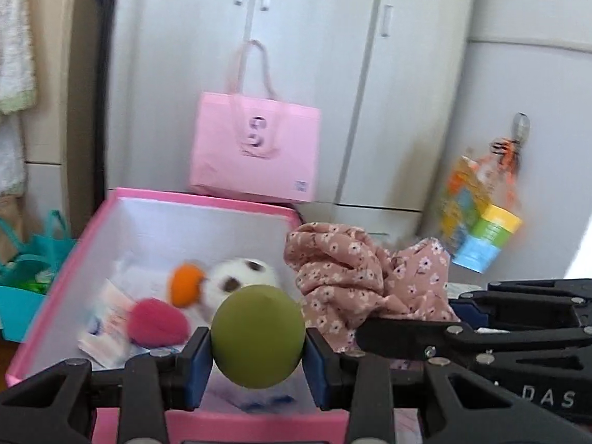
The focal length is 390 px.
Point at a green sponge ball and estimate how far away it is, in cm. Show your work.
Pixel: (259, 332)
Edges: (211, 337), (305, 337)
Size in the image = 305 - 211 = 94 px
Physical size ≈ 3.4 cm
Depth = focal length * physical size / size in the image = 390 * 3.4 / 94 = 14.1 cm
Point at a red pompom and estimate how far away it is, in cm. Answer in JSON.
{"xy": [156, 325], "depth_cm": 33.6}
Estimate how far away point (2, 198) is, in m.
0.994
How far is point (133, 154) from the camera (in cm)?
102.5
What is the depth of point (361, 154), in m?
1.137
